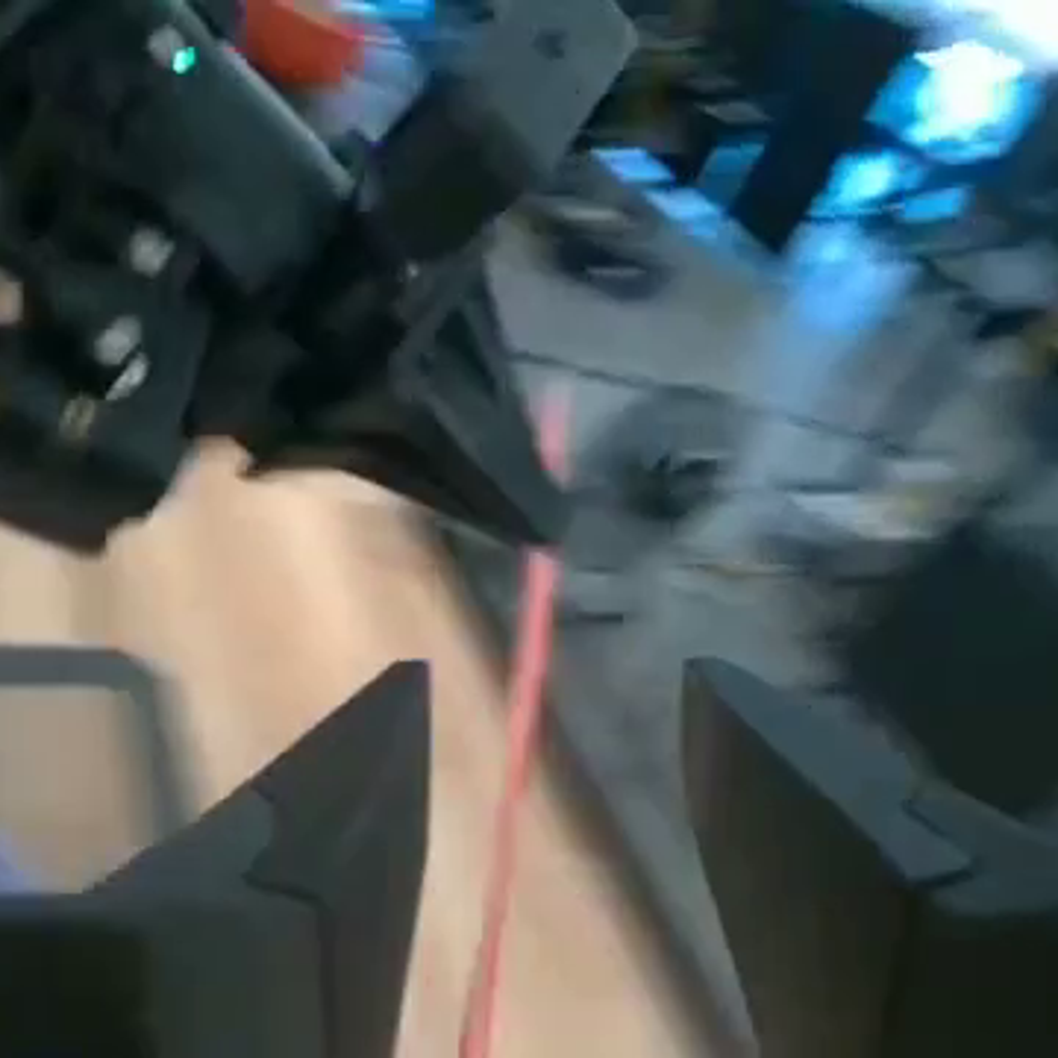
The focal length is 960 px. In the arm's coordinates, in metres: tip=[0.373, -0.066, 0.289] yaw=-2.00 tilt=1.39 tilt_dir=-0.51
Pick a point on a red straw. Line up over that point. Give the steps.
Red straw: at (498, 927)
Where the gripper would land: below the image
Offset right in the image ≈ 0.140 m
Offset up in the image ≈ 0.205 m
Image right, in the arm's axes = (cos(yaw), sin(yaw)) = (cos(-2.00), sin(-2.00)) = (-0.416, -0.909)
Image up, in the arm's axes = (-sin(yaw), cos(yaw)) = (0.909, -0.416)
Move = offset right × image right + offset up × image up = 0.140 × (-0.416, -0.909) + 0.205 × (0.909, -0.416) = (0.128, -0.213) m
Goal = tip + move = (0.373, -0.066) + (0.128, -0.213) = (0.501, -0.279) m
Length of the move = √(0.128² + (-0.213)²) = 0.249 m
Lined up to begin with (within 0.02 m)? 0.249 ≥ 0.02, so no
